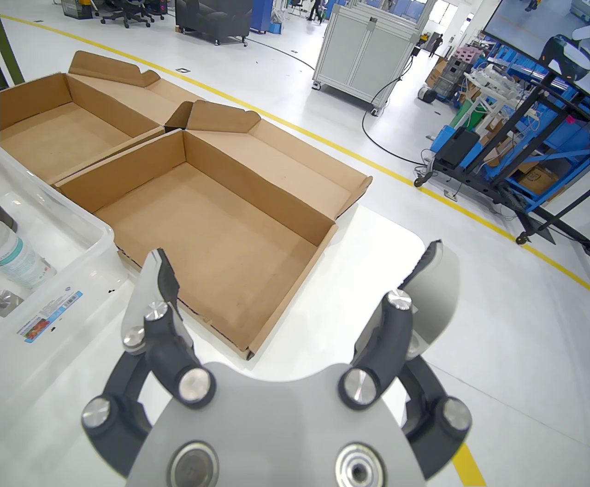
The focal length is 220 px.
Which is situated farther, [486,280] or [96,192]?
[486,280]

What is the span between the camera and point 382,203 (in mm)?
1509

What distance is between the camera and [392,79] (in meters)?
2.13

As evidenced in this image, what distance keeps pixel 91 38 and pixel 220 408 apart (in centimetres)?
404.8

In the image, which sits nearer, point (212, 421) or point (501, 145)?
point (212, 421)

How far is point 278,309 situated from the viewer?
0.24 m

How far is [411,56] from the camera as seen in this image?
2.10 meters

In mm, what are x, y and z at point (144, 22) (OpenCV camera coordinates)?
(-2223, -3282, 3114)

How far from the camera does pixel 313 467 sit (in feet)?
0.14

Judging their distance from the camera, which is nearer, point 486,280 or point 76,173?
point 76,173

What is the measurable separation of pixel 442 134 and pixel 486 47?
2463 mm

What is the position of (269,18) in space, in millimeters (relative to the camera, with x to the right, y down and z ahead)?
(-359, -4191, 4023)

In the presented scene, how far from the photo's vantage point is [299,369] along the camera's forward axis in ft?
0.87

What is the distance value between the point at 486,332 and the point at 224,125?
58.53 inches

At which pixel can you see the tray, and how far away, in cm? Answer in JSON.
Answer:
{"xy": [98, 229], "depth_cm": 22.4}

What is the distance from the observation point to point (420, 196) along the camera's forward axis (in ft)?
5.43

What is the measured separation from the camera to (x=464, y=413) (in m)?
0.06

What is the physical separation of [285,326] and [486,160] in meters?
2.48
